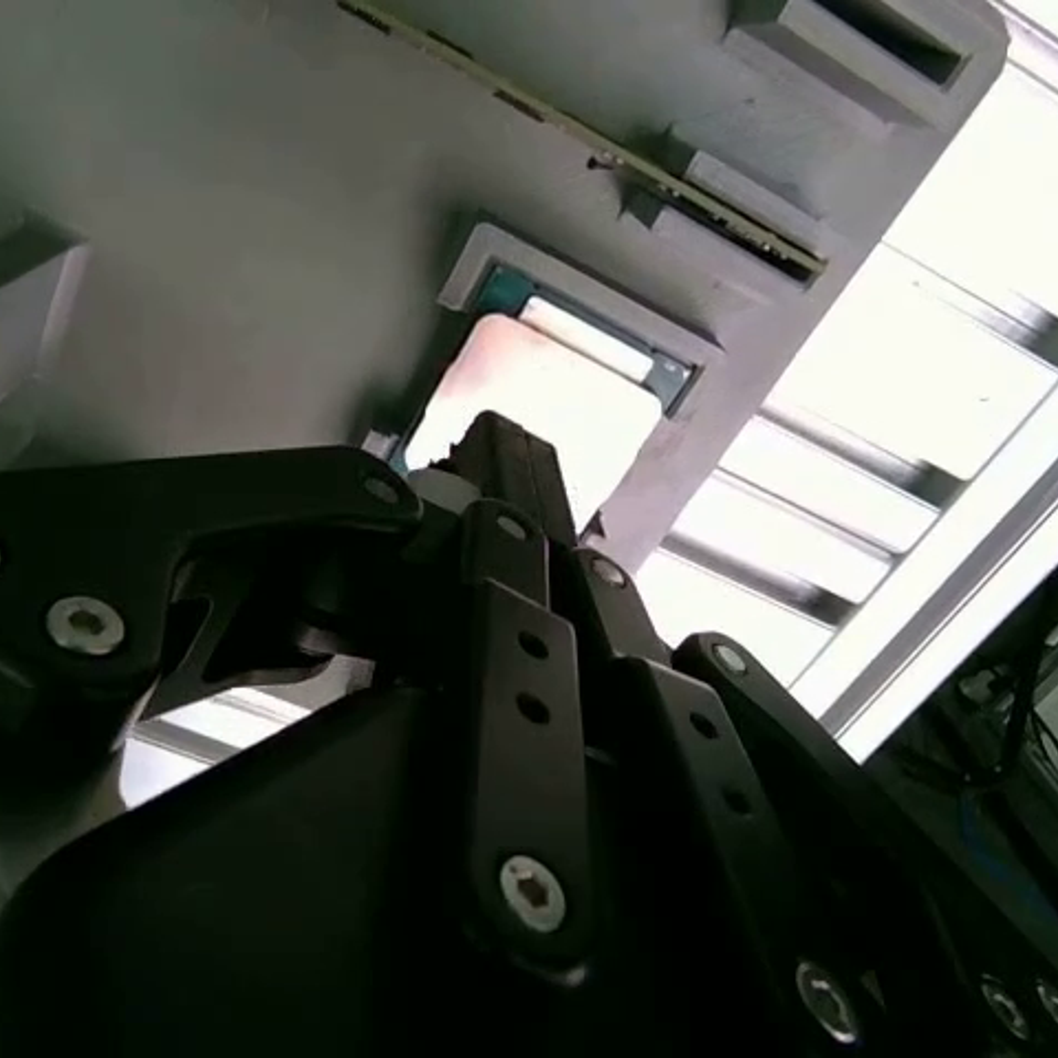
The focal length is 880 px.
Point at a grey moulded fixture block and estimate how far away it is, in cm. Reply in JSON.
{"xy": [887, 60], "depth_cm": 13.6}
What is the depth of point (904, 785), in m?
1.366
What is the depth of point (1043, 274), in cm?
18.3
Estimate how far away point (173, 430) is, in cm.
19.6
